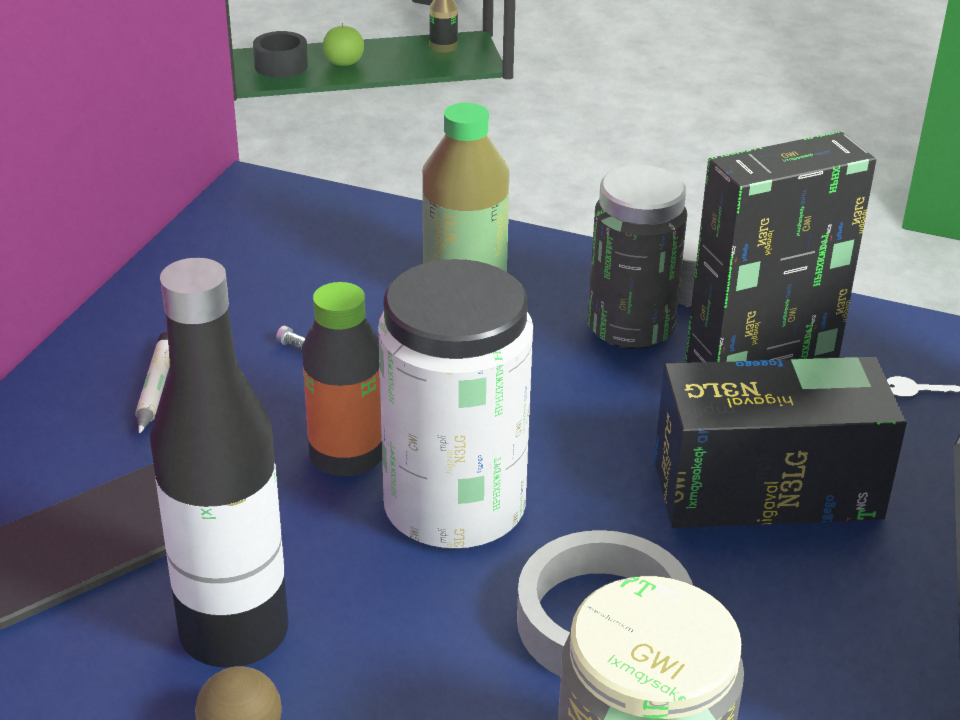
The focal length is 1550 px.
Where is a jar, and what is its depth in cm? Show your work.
Location: (637, 256)
Edges: (626, 348), (646, 165)
Size in the image = sqrt((646 - 626)^2 + (348 - 165)^2) = 184 px
True size: about 12.5 cm
Distance from the camera = focal length * true size / size in the image = 1550 * 12.5 / 184 = 105.3 cm
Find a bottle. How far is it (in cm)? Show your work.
Location: (466, 192)
Edges: (422, 185), (508, 187)
Size in the image = sqrt((508 - 422)^2 + (187 - 185)^2) = 86 px
True size: about 5.8 cm
Distance from the camera = focal length * true size / size in the image = 1550 * 5.8 / 86 = 104.5 cm
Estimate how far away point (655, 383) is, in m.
1.035
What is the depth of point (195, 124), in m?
1.202
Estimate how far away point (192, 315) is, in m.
0.710
